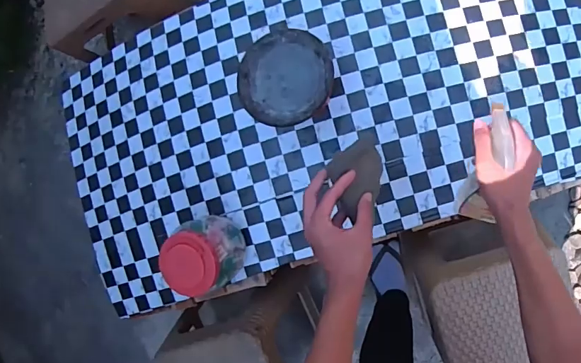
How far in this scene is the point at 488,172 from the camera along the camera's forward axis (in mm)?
479

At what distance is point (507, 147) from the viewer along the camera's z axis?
470mm

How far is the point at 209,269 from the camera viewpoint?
0.731m

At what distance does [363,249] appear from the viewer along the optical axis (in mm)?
512

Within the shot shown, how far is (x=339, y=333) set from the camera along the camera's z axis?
18.69 inches

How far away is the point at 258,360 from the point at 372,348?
29.0 cm

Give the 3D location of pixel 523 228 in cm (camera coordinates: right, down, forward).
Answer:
(27.1, 5.3, 45.7)

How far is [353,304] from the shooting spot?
49.6 cm

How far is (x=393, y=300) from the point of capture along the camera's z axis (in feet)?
3.726

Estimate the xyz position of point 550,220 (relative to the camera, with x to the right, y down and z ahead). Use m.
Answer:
(0.762, 0.107, 1.121)

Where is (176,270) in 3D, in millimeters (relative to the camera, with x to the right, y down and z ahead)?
(-206, 148, 740)

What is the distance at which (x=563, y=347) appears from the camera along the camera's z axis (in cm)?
36.1

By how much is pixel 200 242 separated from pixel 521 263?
1.699 ft

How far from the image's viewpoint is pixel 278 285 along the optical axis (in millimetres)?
1046
